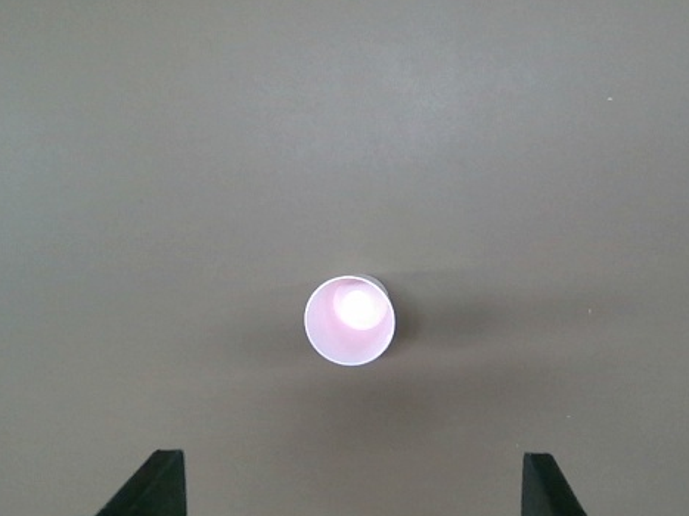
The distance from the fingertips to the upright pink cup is 396 mm.
